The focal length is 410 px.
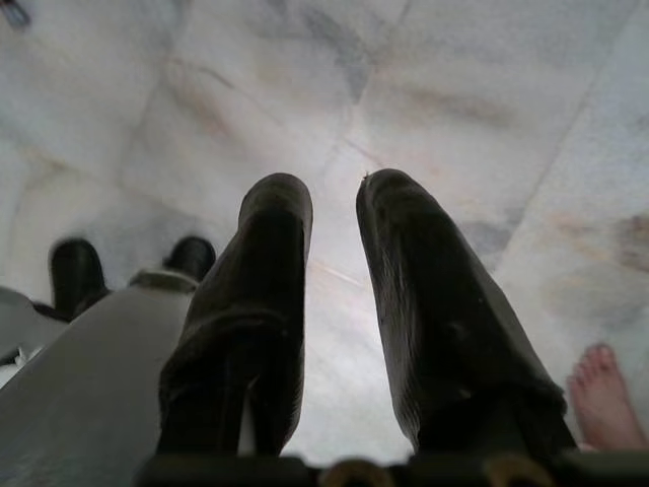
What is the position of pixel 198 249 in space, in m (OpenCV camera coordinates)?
(-0.189, 0.019, 0.609)

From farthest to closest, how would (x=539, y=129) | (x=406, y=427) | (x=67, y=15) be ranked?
(x=539, y=129), (x=67, y=15), (x=406, y=427)

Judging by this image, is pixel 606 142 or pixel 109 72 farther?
pixel 606 142

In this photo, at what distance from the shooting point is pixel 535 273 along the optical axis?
68.5cm

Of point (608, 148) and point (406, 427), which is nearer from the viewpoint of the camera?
point (406, 427)

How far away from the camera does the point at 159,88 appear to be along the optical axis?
599mm

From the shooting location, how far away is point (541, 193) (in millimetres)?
676

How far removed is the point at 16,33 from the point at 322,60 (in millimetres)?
437

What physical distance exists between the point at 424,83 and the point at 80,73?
1.689ft

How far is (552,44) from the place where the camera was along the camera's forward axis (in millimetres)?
662

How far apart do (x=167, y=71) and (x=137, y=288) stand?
1.422 ft

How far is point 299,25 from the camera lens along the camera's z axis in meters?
0.61

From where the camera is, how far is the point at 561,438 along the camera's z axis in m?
0.07

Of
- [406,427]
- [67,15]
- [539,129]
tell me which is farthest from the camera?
[539,129]

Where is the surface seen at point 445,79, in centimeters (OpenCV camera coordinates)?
(19.3, -24.8, 64.3)

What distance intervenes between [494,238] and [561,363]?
0.26 meters

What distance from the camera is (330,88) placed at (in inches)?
24.56

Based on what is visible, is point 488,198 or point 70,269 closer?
point 70,269

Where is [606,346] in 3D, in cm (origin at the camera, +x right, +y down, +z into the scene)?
(50.0, 19.5, 71.0)

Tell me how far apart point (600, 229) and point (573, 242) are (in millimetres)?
53

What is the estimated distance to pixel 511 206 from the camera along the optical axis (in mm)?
672

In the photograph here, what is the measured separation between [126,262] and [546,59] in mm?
743

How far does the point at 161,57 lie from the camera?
59.7 cm
